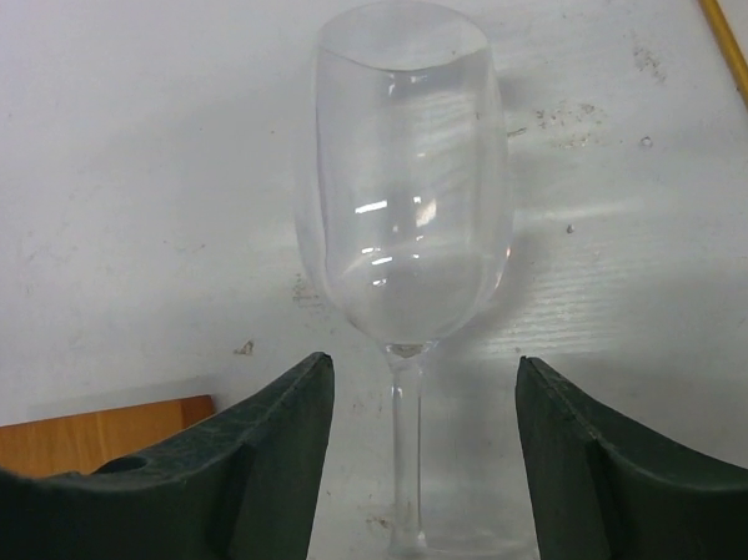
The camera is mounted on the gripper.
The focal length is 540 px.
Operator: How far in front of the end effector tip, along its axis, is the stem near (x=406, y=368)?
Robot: 1.2 inches
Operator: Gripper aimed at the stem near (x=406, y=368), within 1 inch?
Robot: No
